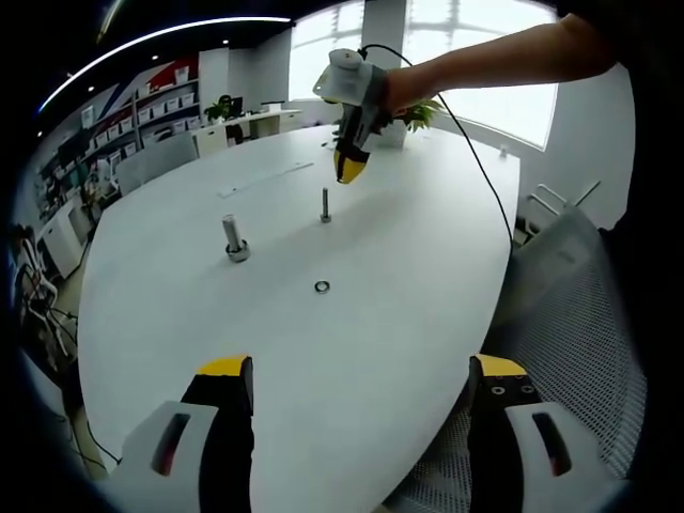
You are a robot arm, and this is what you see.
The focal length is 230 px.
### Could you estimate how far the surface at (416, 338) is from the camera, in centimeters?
22.4 cm

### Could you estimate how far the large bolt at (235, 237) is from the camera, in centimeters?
28.0 cm

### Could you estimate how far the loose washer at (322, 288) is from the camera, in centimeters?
27.1 cm

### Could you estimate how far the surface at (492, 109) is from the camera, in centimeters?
166.1 cm

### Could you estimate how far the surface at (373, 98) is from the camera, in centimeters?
22.7 cm

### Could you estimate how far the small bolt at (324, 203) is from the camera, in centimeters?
36.3 cm

